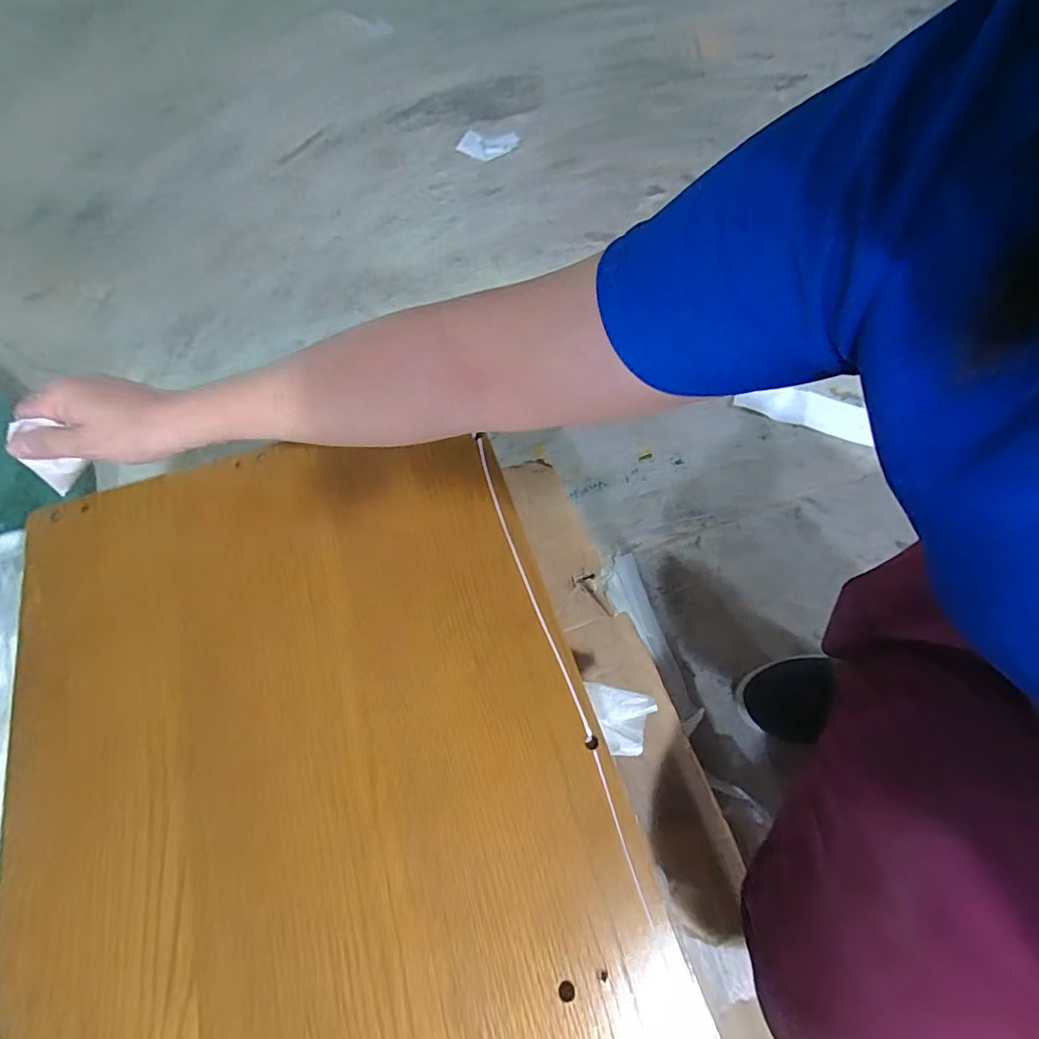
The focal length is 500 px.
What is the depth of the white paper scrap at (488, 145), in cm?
110.7
